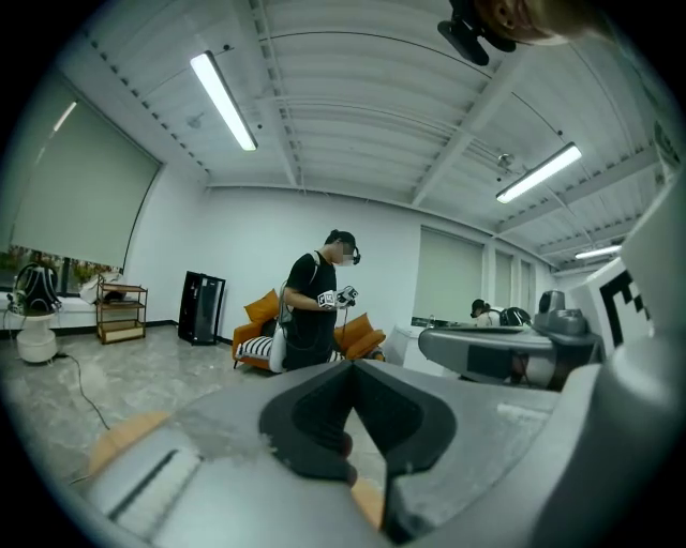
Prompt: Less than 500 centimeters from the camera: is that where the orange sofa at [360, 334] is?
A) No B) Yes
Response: B) Yes

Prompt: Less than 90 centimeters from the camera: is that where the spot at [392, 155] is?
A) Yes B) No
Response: B) No

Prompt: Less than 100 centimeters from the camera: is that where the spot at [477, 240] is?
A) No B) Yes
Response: A) No

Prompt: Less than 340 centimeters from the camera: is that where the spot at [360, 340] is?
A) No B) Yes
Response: B) Yes

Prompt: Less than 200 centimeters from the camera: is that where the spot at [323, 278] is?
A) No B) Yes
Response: B) Yes

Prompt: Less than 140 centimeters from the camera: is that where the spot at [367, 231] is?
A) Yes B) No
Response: B) No

